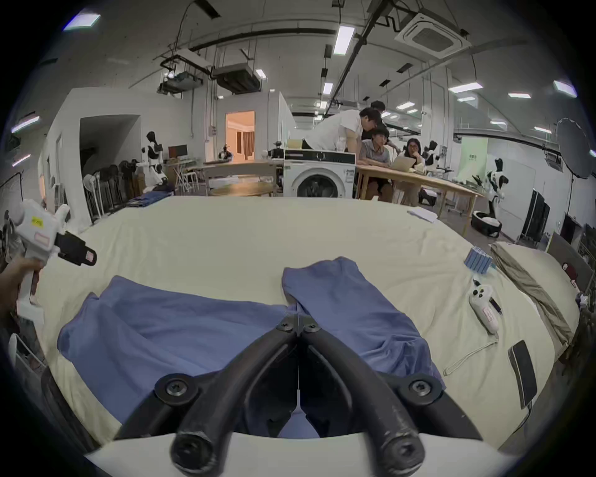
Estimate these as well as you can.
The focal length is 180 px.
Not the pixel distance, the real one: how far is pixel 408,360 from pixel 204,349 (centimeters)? Somewhere around 29.4cm.
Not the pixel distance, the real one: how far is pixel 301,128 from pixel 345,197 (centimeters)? Somewhere around 739.8cm.
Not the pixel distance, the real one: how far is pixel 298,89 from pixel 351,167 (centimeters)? Somewhere around 776.6cm.
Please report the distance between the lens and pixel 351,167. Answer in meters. Depth: 1.323m.
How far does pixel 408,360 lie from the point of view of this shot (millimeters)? I'd say 180mm.
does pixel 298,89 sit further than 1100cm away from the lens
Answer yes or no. No
